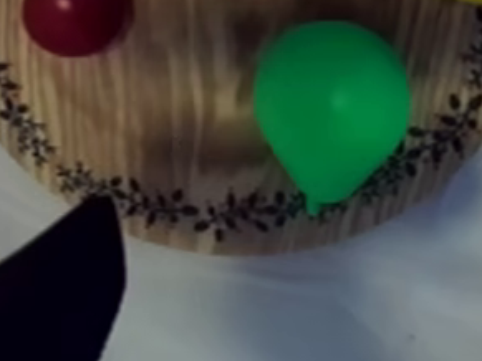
Check whether the width of the pear is under 20cm.
yep

depth of the wooden board
I need it in centimeters. Leave out the unit.
32.0

depth of the pear
I need it in centimeters. Leave out the unit.
26.4

Distance between the pear at pixel [330, 106] and the wooden board at pixel [186, 32] please
I need it in centimeters. Leave out the unit.
9.9

